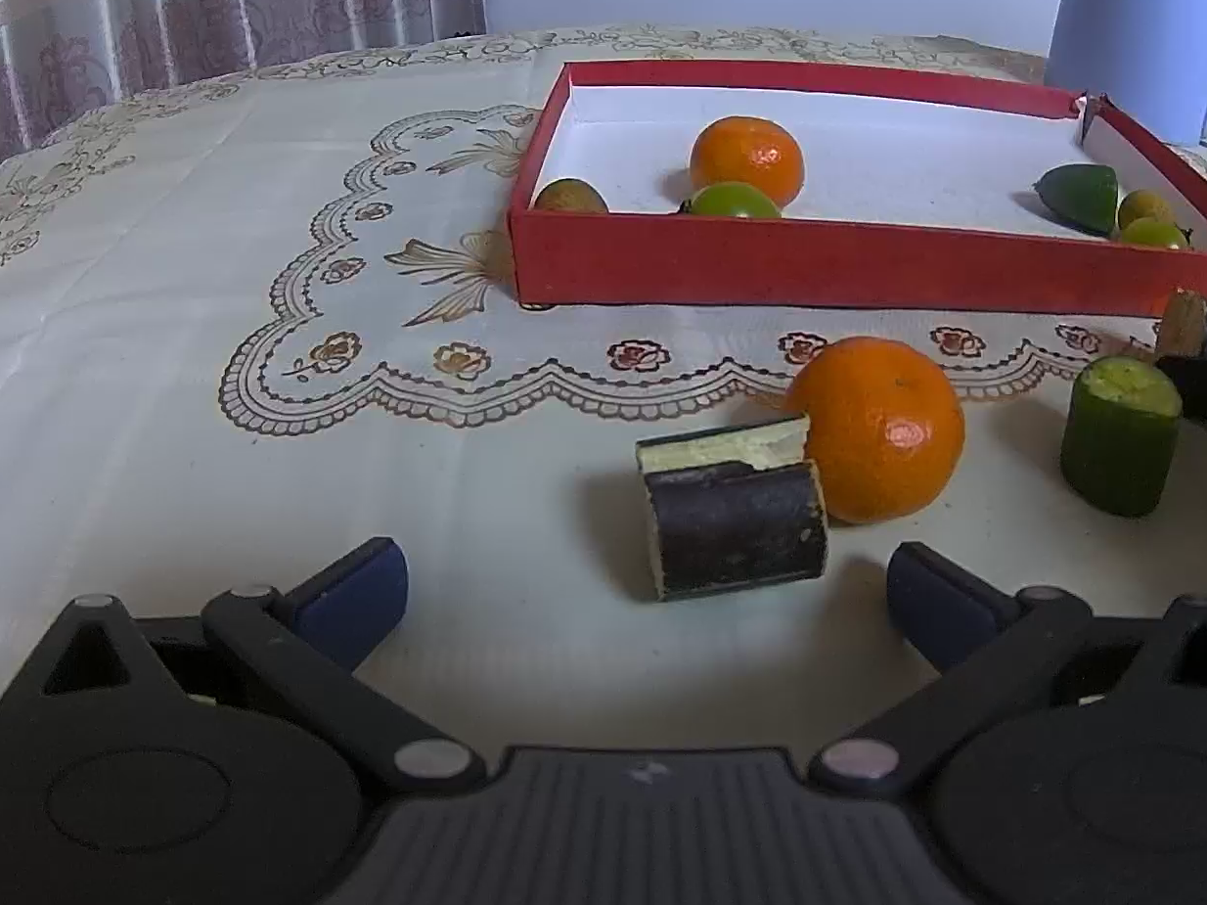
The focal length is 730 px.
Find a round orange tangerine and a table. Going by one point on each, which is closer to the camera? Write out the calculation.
Round orange tangerine: at (876, 430), depth ≈ 14.6 cm
Table: at (131, 339), depth ≈ 21.9 cm
Comparison: 14.6 < 21.9
Closer: round orange tangerine
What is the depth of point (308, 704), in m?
0.066
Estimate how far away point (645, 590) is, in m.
0.147
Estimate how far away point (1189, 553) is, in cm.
14.8
